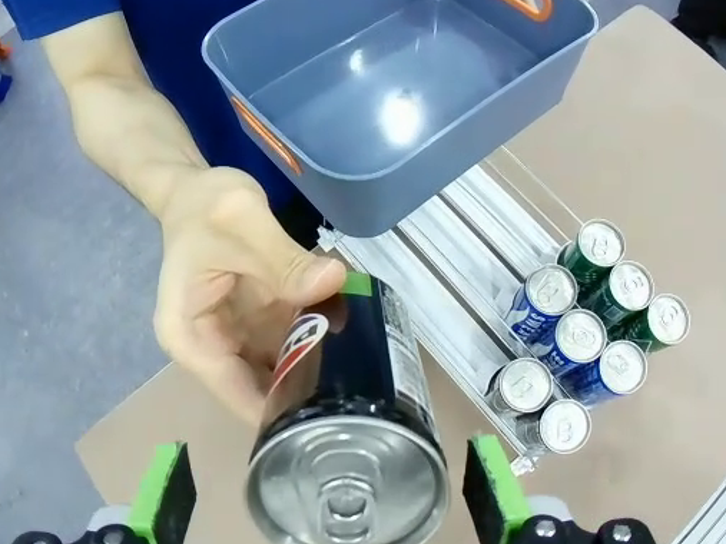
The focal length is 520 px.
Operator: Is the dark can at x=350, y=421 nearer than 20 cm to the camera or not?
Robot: Yes
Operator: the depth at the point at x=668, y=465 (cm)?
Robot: 53.2 cm
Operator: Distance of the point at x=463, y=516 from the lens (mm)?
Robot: 539 mm
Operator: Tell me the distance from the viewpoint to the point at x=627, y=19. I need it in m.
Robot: 0.767 m
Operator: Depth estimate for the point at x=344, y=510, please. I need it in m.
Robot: 0.130 m
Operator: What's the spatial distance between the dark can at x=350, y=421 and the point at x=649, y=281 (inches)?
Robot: 18.0 in
